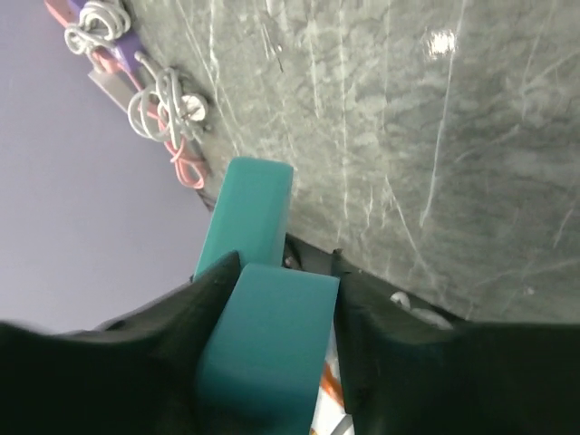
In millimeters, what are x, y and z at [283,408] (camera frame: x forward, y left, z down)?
(85, 3, 46)

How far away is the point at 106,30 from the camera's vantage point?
45.8 cm

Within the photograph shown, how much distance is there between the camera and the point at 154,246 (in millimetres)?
819

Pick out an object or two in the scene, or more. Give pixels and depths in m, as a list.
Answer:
- teal box [273,344]: 0.090 m

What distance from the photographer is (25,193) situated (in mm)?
661

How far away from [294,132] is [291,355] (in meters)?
0.270

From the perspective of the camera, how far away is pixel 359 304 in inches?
3.56

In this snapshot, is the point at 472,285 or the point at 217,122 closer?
the point at 472,285

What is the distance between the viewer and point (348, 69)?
0.230 meters

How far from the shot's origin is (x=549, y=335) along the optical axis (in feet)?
0.108

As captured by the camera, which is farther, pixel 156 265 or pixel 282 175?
pixel 156 265

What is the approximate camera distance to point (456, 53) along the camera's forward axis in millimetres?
170

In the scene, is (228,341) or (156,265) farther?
(156,265)

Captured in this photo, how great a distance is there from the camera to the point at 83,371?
4.5cm

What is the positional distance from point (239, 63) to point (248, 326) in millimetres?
294

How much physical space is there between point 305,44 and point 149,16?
0.276 m

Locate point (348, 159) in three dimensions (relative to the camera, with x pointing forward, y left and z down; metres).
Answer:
(0.296, -0.043, -0.047)

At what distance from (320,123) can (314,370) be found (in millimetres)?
238
